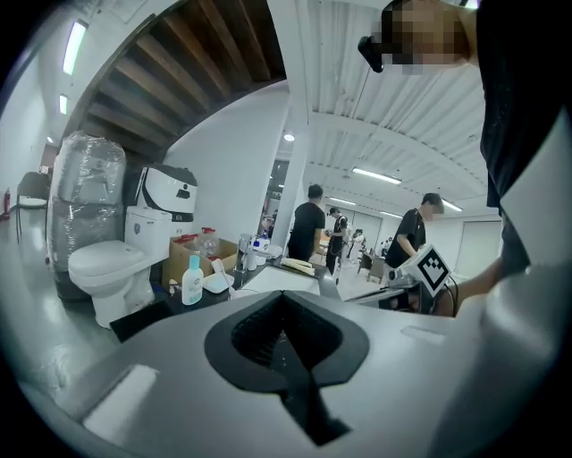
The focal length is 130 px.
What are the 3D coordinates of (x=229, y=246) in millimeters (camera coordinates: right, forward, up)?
(-578, 1331, -198)

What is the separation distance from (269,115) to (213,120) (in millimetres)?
775

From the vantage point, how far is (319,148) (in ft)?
9.296

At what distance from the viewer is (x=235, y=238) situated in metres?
1.364

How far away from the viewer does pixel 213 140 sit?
137.2cm

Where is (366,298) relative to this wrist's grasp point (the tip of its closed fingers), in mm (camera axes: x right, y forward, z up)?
(131, 84, -68)

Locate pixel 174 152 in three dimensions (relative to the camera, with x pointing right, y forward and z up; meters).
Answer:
(-1.575, 1.461, 1.070)

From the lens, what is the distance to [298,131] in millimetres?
2100

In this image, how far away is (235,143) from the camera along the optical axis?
134.1 centimetres

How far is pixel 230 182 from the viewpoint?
4.422 ft

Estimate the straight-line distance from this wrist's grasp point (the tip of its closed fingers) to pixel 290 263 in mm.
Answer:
745

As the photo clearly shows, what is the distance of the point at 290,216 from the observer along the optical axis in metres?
2.135

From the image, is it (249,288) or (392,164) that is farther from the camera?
(392,164)

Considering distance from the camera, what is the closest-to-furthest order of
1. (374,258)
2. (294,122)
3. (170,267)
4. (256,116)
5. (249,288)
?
(249,288)
(170,267)
(256,116)
(294,122)
(374,258)

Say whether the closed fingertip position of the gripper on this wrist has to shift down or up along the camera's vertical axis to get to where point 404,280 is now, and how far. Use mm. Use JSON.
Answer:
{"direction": "down", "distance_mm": 36}

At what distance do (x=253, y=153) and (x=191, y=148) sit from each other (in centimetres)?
91.3

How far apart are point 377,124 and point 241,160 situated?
214.5 cm

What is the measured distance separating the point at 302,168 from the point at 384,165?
2.135m

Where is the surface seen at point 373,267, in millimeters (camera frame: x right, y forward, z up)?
(2539, 3409, -1172)

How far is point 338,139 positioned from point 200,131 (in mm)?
2454

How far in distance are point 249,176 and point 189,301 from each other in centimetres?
128.0

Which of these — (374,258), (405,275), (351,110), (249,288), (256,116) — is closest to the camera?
(405,275)

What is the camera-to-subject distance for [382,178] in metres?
2.522

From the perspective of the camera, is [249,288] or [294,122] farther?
[294,122]

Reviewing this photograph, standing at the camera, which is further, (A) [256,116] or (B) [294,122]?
(B) [294,122]

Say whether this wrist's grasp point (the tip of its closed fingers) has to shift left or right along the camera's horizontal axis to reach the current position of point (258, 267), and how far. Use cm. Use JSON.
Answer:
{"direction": "left", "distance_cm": 14.8}

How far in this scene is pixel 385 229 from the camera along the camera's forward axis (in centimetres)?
395.2
